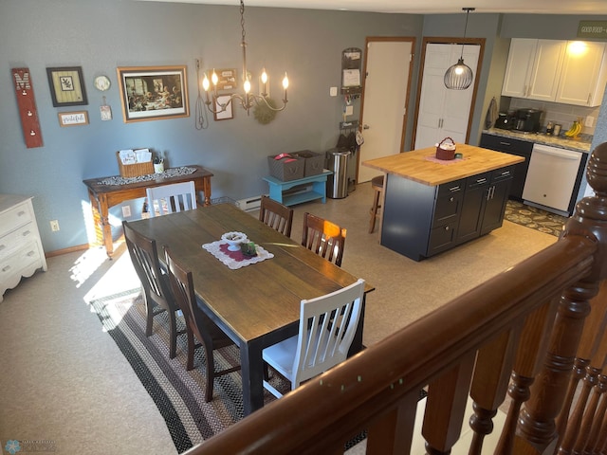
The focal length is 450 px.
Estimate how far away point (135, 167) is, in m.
4.523
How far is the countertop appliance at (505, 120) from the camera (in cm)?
610.9
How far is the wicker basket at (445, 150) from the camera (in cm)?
464.5
